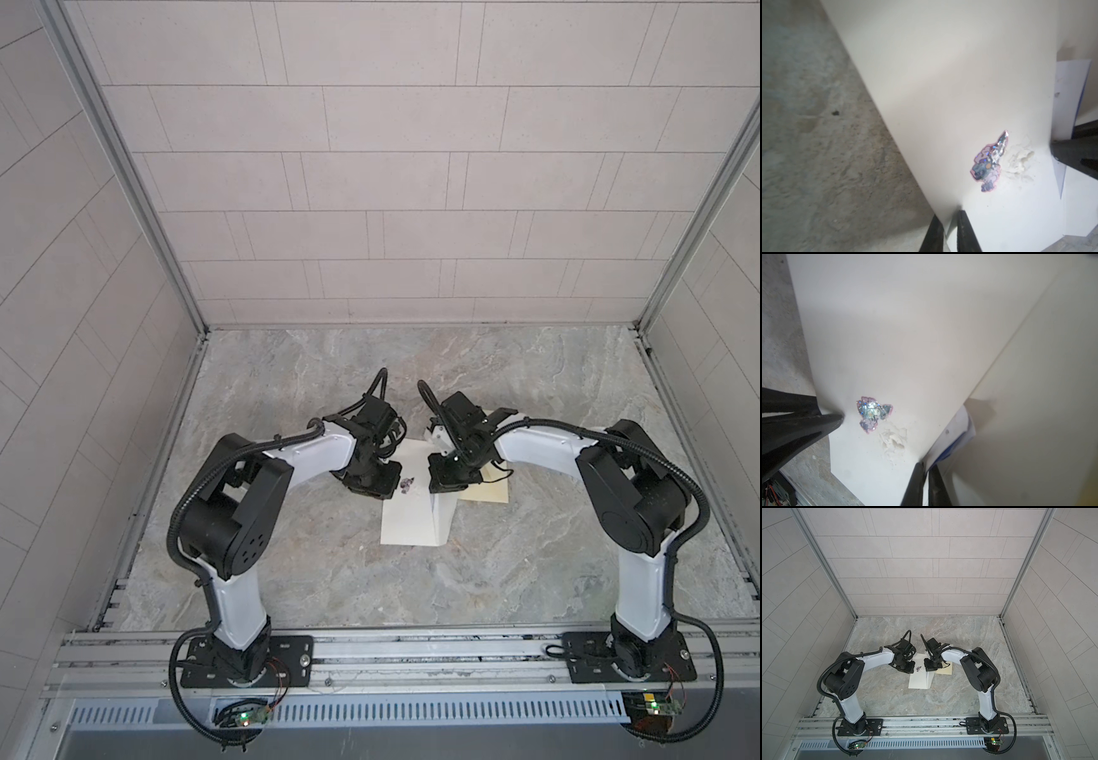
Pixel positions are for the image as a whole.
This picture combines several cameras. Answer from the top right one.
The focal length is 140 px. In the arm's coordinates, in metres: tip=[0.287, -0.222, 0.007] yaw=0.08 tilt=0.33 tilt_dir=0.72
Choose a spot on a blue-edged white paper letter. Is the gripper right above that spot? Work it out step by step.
Blue-edged white paper letter: pixel (1067, 98)
Going straight down, the gripper lands at: (946, 214)
Gap right in the image ~ 0.080 m
Gap up in the image ~ 0.070 m
Image right, in the arm's axes = (cos(yaw), sin(yaw)) = (cos(0.08), sin(0.08)) = (0.997, 0.080)
Image up, in the arm's axes = (-sin(yaw), cos(yaw)) = (-0.080, 0.997)
Move = gap right * image right + gap up * image up = 0.080 * (0.997, 0.080) + 0.070 * (-0.080, 0.997) = (0.074, 0.076) m
New position = tip + move = (0.287, -0.222) + (0.074, 0.076) = (0.361, -0.146) m
Distance to move = sqrt(0.074**2 + 0.076**2) = 0.106 m
Lined up (within 0.02 m)? 0.106 >= 0.02, so no
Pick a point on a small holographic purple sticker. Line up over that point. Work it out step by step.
Small holographic purple sticker: pixel (989, 161)
Going straight down, the gripper lands at: (946, 214)
Gap right in the image ~ 0.029 m
Gap up in the image ~ 0.033 m
Image right, in the arm's axes = (cos(yaw), sin(yaw)) = (cos(0.08), sin(0.08)) = (0.997, 0.080)
Image up, in the arm's axes = (-sin(yaw), cos(yaw)) = (-0.080, 0.997)
Move = gap right * image right + gap up * image up = 0.029 * (0.997, 0.080) + 0.033 * (-0.080, 0.997) = (0.026, 0.035) m
New position = tip + move = (0.287, -0.222) + (0.026, 0.035) = (0.313, -0.187) m
Distance to move = sqrt(0.026**2 + 0.035**2) = 0.044 m
Already lined up (within 0.02 m)? 0.044 >= 0.02, so no
